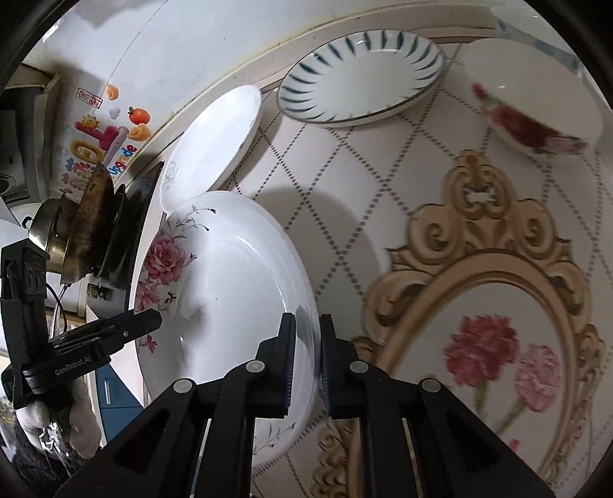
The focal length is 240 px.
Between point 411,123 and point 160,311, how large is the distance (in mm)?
276

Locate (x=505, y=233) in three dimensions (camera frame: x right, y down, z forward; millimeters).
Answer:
(127, -17, 108)

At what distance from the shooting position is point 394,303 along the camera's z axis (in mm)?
139

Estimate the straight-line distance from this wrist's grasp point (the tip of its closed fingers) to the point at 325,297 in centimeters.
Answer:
3.9

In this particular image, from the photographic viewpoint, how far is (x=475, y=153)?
126mm

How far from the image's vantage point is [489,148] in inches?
4.72

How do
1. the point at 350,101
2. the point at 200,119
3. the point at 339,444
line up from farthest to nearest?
the point at 200,119
the point at 350,101
the point at 339,444

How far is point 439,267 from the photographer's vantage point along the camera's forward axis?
12.9 cm

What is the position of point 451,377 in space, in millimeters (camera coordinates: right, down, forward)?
(88, 70, 108)

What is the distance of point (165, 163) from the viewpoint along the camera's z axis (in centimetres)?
43.5

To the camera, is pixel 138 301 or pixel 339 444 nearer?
pixel 339 444

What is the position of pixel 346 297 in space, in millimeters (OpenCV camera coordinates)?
(28, 25, 157)

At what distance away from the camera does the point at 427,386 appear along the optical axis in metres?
0.061

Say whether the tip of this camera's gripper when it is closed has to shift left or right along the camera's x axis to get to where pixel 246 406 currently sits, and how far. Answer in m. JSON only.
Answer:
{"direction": "left", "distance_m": 0.018}

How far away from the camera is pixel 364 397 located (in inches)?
2.47

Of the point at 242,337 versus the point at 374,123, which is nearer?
the point at 242,337

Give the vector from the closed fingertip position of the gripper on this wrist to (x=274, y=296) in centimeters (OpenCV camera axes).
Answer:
(-1.8, -1.5, 1.0)

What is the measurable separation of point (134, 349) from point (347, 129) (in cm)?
45.9

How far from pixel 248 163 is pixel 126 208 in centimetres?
37.0

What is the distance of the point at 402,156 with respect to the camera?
157 mm

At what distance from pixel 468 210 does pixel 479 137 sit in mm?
67

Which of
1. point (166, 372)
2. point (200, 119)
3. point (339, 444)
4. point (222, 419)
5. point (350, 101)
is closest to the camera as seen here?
point (222, 419)

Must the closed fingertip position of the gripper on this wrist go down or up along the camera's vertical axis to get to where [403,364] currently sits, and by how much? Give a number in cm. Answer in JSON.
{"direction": "down", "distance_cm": 2.8}

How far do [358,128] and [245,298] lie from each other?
170 mm

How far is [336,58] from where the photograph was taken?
213 mm

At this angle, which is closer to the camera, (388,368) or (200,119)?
(388,368)

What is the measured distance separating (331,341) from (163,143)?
60.6 cm
